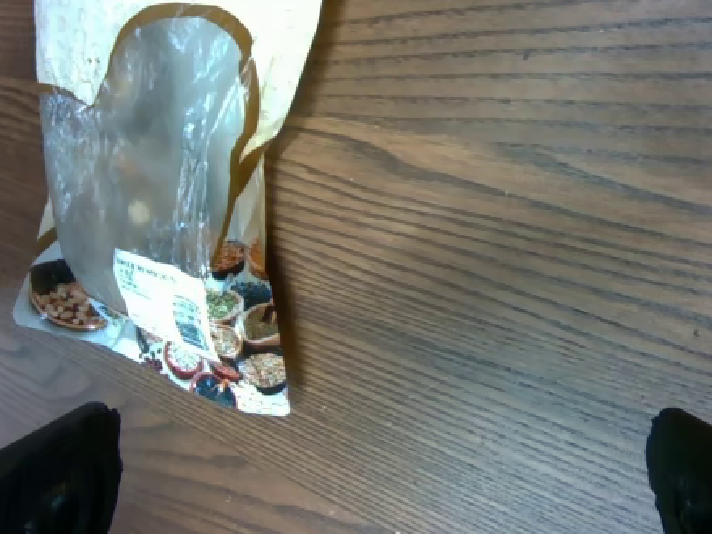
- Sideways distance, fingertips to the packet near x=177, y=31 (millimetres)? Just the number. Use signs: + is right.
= -76
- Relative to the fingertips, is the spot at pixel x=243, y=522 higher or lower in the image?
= lower
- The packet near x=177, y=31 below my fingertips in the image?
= no
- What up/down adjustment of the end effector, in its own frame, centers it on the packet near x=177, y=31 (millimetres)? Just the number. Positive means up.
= 62
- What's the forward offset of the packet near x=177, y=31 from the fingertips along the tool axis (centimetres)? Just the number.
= 12.1
